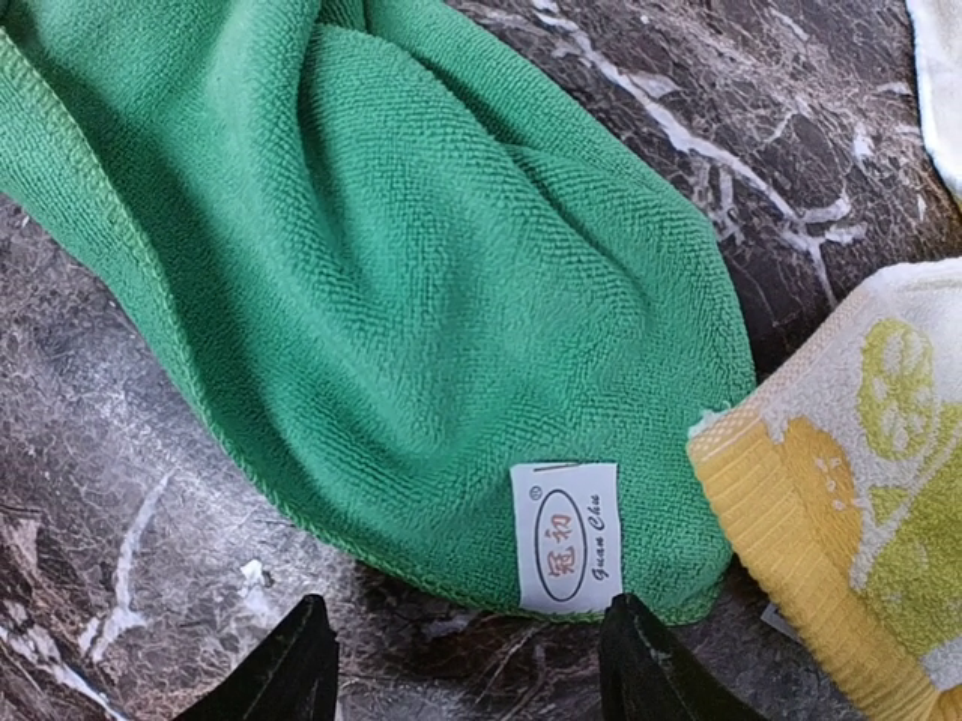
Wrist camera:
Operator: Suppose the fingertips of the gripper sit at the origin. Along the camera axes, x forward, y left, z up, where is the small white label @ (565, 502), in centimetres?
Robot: [1.6, -2.1, 2.1]
